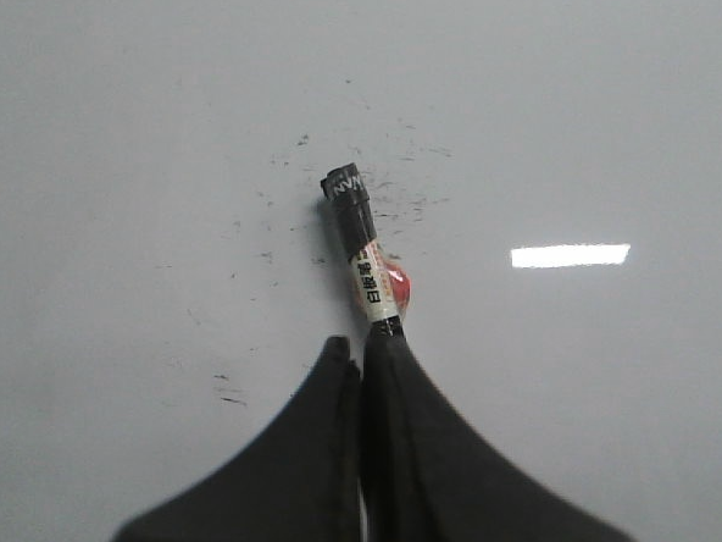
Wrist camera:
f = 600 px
In this picture, how far from the camera is the whiteboard @ (125, 123)?
=> It's roughly 33.1 centimetres from the lens.
Where in the image do you see the marker, and how far from the camera (in cm)?
=> (367, 252), 29.5 centimetres
Can you estimate how far point (9, 143) is from point (298, 205)?
=> Estimated: 16.5 centimetres.
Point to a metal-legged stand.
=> I can't answer that: there isn't a metal-legged stand in the photo.
